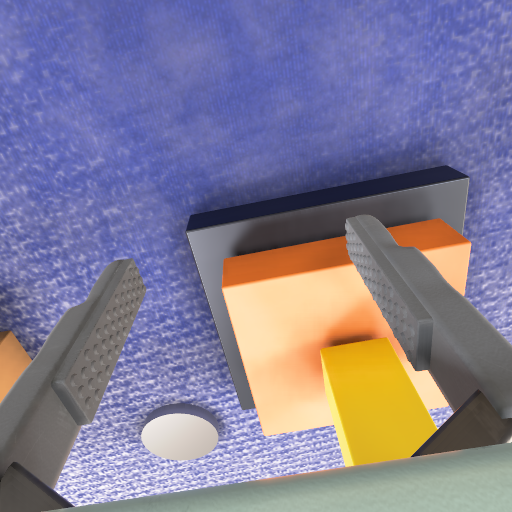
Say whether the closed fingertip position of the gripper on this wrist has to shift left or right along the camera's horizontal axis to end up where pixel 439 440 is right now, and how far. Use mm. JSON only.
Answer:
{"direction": "right", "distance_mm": 35}

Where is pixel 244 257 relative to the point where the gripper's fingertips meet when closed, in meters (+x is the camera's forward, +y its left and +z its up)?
(0.133, 0.003, -0.001)

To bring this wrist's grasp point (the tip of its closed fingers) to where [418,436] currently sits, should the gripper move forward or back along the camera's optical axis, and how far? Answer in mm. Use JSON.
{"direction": "forward", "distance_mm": 53}

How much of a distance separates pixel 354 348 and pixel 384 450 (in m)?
0.074

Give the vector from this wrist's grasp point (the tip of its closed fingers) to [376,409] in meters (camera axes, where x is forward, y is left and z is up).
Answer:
(0.071, -0.076, -0.091)

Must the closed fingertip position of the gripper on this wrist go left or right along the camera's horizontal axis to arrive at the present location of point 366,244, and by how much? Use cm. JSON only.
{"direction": "right", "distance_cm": 4.0}

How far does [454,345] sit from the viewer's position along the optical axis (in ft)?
0.225

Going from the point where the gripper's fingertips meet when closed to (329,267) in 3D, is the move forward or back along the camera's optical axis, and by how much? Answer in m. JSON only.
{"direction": "forward", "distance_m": 0.100}

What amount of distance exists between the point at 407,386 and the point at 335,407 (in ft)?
0.151

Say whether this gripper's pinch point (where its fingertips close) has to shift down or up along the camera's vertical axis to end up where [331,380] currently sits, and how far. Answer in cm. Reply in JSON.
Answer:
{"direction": "down", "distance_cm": 8.2}

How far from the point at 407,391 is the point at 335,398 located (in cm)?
4.3

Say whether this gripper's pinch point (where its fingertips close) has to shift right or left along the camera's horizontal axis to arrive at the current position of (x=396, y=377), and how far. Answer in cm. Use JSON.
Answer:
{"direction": "right", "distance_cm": 9.5}

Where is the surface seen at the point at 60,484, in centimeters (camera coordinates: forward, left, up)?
(49.0, 27.5, -32.2)

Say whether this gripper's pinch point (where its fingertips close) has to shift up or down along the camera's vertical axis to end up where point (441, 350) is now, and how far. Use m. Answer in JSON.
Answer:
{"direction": "down", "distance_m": 0.020}

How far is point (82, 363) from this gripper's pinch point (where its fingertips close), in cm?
6.6

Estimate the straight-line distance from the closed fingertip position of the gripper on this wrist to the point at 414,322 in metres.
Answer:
0.071

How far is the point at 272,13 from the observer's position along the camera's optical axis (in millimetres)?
234

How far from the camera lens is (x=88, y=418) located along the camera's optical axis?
0.287 feet

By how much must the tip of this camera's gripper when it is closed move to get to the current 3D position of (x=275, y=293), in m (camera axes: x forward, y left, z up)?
(0.107, -0.019, -0.026)

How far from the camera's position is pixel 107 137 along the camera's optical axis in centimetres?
26.7
